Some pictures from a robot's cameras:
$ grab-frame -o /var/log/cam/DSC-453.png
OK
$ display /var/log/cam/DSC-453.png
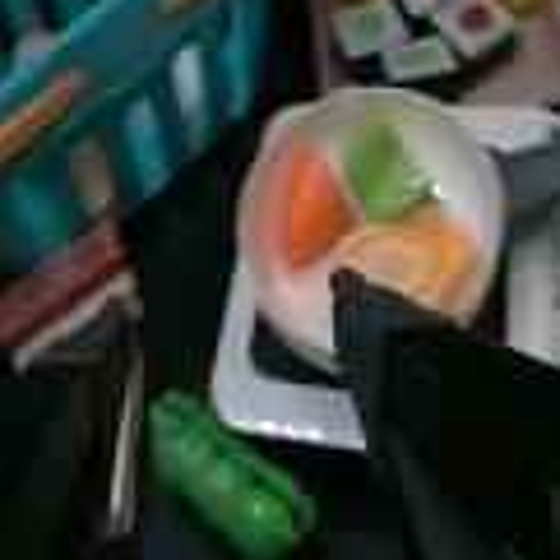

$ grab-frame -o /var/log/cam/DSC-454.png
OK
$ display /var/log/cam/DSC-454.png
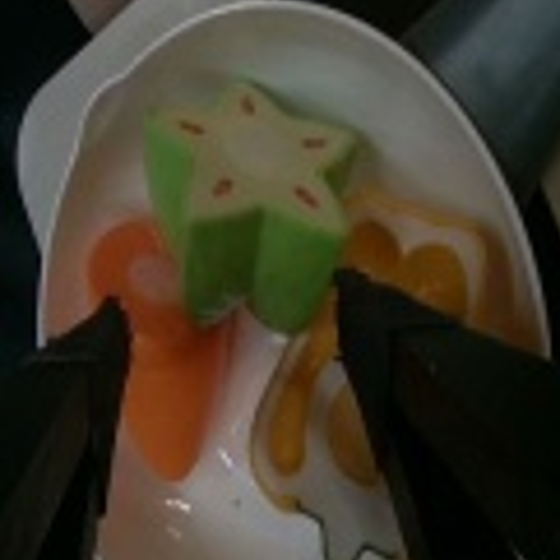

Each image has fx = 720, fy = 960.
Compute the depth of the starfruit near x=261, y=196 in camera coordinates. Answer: About 14.5 centimetres.
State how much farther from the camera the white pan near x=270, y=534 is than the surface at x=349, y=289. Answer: About 4.3 centimetres.
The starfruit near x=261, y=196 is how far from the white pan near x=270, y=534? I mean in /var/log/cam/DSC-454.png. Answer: About 7.1 centimetres.
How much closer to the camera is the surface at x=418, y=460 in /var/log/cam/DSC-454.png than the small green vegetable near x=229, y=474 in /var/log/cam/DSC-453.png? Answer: 18.6 centimetres.
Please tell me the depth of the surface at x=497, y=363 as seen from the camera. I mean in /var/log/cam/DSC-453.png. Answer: About 10.5 centimetres.
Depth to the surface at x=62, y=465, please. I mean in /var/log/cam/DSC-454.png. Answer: About 10.1 centimetres.
